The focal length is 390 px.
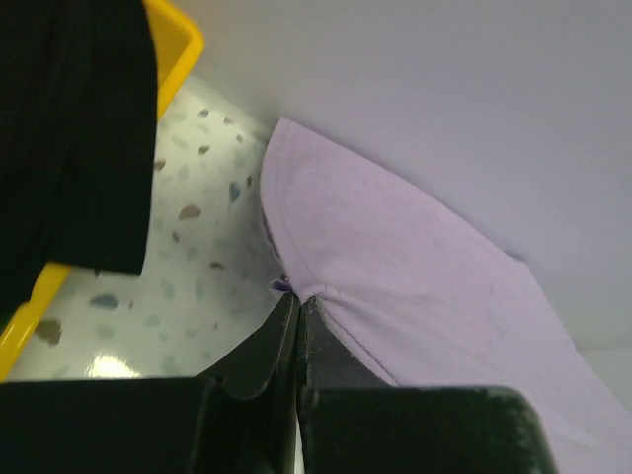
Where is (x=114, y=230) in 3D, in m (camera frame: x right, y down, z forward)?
(-0.126, -0.006, 0.231)

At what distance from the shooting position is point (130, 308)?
29.6cm

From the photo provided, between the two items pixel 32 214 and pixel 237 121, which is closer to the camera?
pixel 32 214

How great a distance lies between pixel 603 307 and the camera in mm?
651

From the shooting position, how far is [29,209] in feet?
0.674

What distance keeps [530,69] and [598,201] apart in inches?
8.17

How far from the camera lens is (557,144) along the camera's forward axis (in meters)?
0.377

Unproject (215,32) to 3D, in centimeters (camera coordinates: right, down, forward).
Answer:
(-9.6, -18.8, 34.5)

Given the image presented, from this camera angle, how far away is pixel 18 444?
1.18 inches

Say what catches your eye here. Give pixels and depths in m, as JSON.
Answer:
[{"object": "black cloth shirt", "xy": [69, 129], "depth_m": 0.224}]

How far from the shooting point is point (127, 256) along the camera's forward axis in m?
0.231

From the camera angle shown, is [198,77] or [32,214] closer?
[32,214]

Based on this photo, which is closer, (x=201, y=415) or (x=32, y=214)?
(x=201, y=415)

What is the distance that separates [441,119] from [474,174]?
0.293 feet

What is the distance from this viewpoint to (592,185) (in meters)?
0.414

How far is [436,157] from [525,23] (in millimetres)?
157

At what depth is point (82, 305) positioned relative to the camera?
0.276 m

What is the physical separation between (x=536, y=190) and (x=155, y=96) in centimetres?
40.2
